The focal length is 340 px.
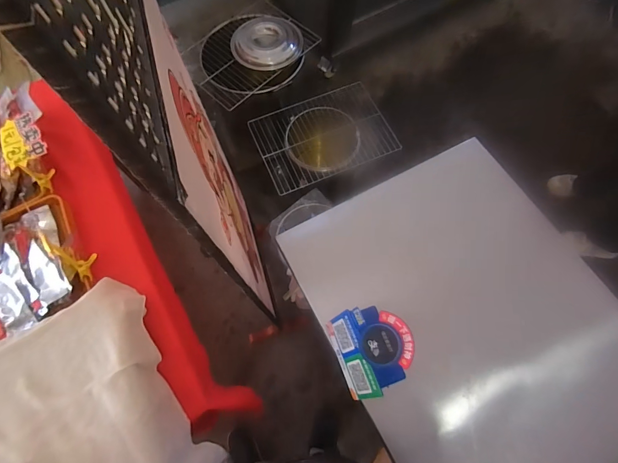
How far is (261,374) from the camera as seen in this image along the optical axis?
149.0 cm

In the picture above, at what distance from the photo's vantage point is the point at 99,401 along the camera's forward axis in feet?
2.229

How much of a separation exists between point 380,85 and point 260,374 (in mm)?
1760

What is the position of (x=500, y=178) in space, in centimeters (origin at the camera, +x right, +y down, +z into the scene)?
(47.7, -13.3, 85.9)

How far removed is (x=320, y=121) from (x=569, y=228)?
1380mm

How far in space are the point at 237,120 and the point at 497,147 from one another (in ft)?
4.521

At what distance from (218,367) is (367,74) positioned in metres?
1.838

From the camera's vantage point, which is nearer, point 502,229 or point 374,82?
point 502,229

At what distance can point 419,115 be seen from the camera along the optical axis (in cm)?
199.2

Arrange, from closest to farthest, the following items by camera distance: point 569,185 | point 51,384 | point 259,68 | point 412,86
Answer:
point 51,384, point 259,68, point 569,185, point 412,86

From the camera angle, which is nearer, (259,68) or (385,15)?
(259,68)

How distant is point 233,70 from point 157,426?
4.474 ft

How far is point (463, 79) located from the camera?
77.78 inches

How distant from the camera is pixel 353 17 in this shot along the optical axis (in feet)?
5.874

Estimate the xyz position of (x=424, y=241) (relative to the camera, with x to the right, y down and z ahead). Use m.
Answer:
(0.285, 0.026, 0.850)

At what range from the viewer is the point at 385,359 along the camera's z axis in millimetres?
603

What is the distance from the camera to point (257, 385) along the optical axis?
148.6 centimetres

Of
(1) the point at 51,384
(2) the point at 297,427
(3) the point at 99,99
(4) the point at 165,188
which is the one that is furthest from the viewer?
(2) the point at 297,427

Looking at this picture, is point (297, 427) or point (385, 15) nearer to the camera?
point (297, 427)

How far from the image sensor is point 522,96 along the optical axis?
5.922 ft

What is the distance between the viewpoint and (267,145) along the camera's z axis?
148.8 cm

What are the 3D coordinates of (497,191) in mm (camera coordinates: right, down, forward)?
(472, -100, 862)

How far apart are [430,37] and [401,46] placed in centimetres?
30.8
